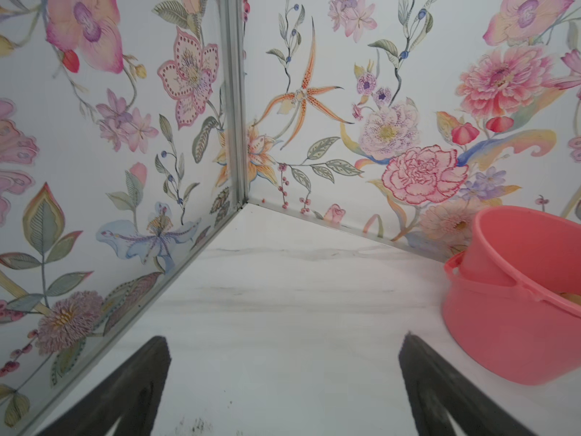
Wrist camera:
Taking depth into account, the point at [422, 123] and the point at [115, 158] are 548 mm apart.
The point at [215, 269] sits 492 mm from the camera.
The distance between the lens and the point at [518, 411] is 342 mm.
From the viewpoint of this photo, the point at [422, 123] is 486 mm away.
The point at [115, 158] is at a depth of 362 mm.
